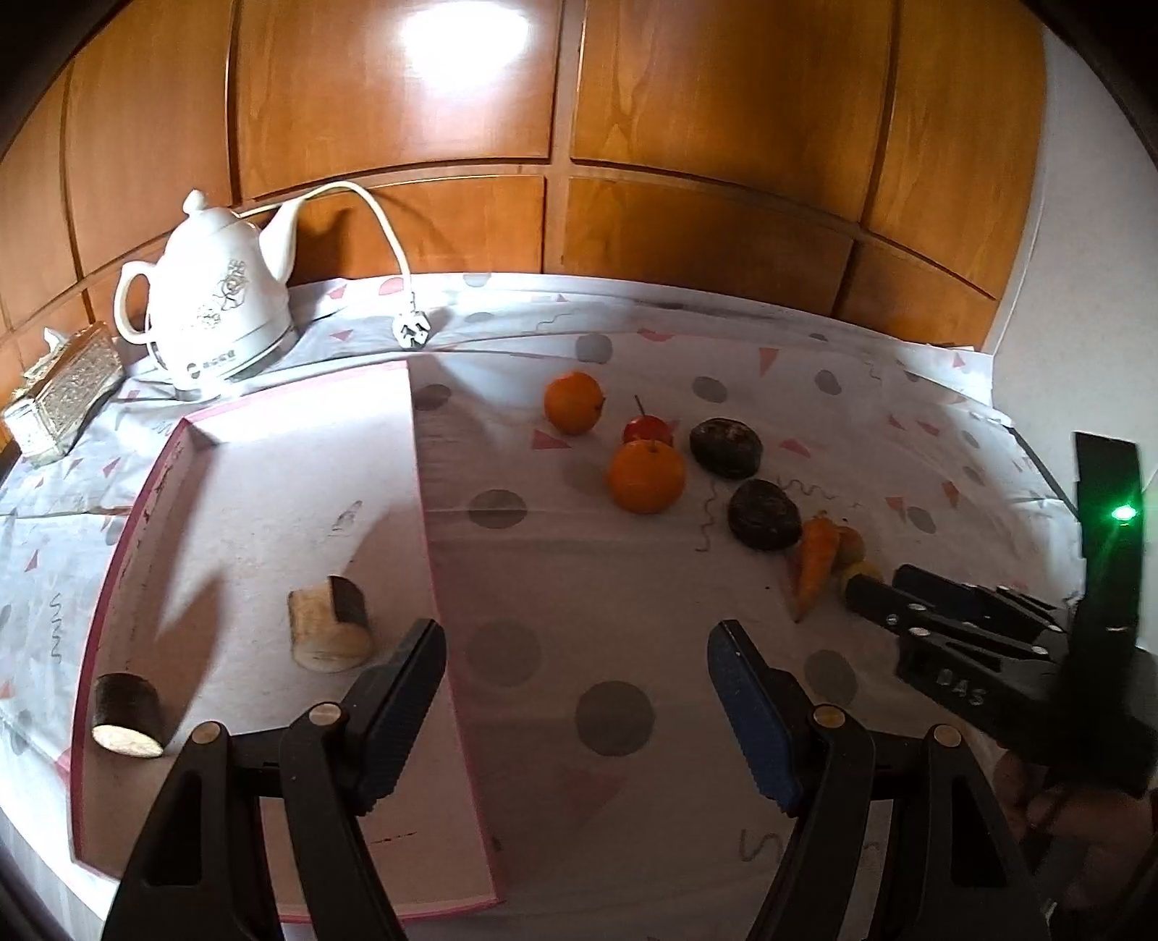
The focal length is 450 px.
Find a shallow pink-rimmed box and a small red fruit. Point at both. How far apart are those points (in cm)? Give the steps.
Shallow pink-rimmed box: pixel (271, 491), depth: about 22.0 cm
Small red fruit: pixel (645, 426), depth: about 26.3 cm
Difference in the image plane: about 22.6 cm
Depth difference = 26.3 - 22.0 = 4.3 cm
Distance = sqrt(difference in the image plane^2 + depth difference^2) = sqrt(22.6^2 + 4.3^2) = 23.0 cm
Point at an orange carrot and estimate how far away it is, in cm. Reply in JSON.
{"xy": [822, 537], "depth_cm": 20.7}
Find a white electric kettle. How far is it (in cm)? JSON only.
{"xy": [218, 321], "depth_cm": 27.0}
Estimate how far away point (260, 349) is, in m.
0.325
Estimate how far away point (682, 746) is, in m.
0.149
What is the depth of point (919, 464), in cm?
31.6
